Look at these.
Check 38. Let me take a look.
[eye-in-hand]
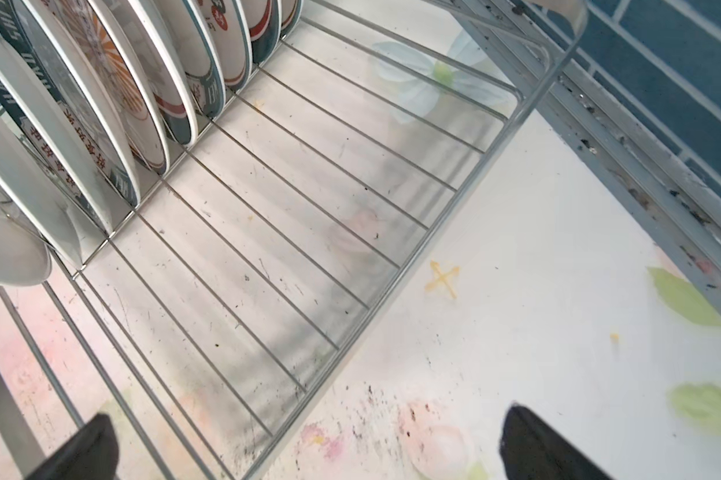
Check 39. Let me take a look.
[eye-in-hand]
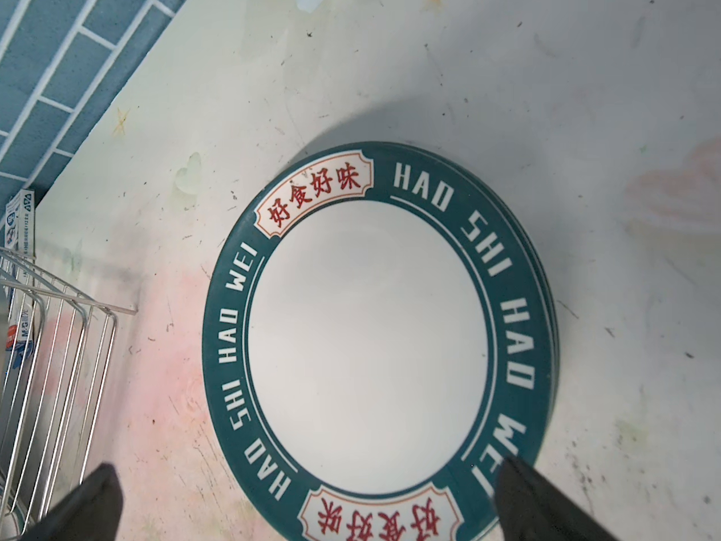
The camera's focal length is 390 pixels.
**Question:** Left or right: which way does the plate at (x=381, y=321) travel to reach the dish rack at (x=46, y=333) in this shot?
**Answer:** Left

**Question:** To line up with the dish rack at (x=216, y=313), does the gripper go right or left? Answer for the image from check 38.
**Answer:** Left

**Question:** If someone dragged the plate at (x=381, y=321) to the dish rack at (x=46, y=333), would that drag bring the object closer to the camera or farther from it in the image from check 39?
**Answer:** Farther

